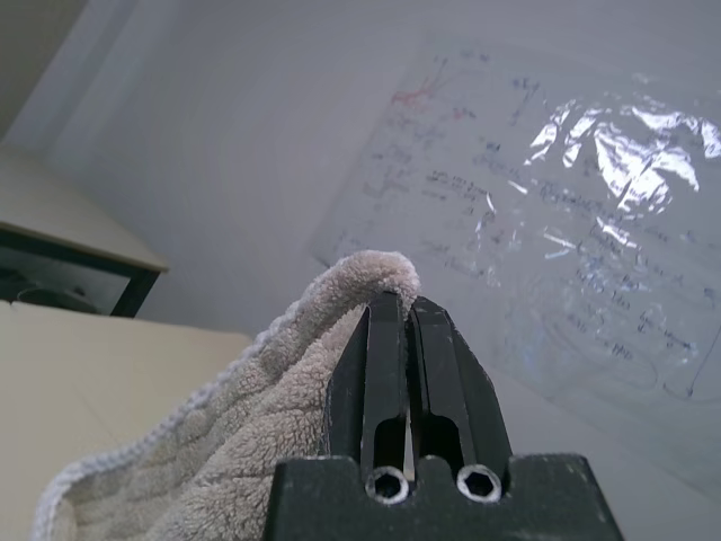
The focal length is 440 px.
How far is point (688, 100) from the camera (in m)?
1.150
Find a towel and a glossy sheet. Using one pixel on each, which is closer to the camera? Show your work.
Towel: at (259, 422), depth ≈ 12.6 cm
Glossy sheet: at (546, 188), depth ≈ 124.6 cm
Depths: 12.6 < 124.6
Closer to the camera: towel
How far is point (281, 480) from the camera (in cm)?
6.3
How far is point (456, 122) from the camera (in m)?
1.384
